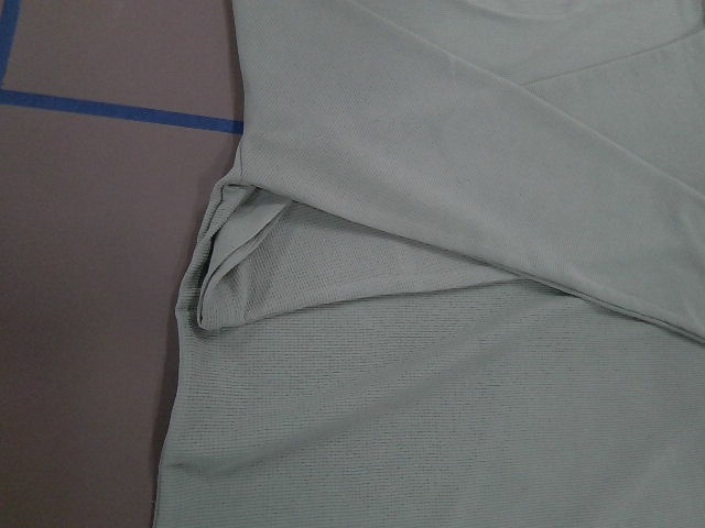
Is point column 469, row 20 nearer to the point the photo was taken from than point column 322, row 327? no
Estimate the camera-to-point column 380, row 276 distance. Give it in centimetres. about 35.2 centimeters
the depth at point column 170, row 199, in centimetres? about 33.2 centimeters
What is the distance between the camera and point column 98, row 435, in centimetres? about 29.0 centimeters
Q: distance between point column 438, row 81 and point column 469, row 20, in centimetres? about 7.2 centimeters
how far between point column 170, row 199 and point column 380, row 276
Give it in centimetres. about 14.8 centimeters
